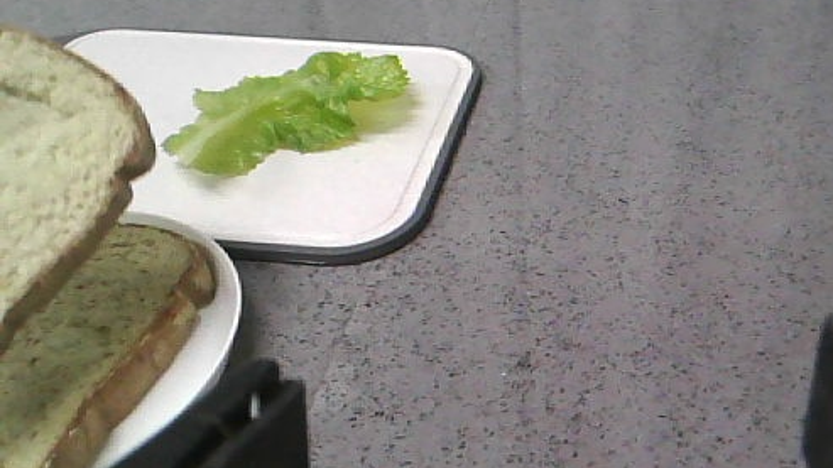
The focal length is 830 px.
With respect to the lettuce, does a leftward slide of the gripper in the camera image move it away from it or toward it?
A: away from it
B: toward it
B
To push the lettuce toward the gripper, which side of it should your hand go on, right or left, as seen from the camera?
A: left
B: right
A
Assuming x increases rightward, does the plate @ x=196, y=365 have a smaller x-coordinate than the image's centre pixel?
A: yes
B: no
A
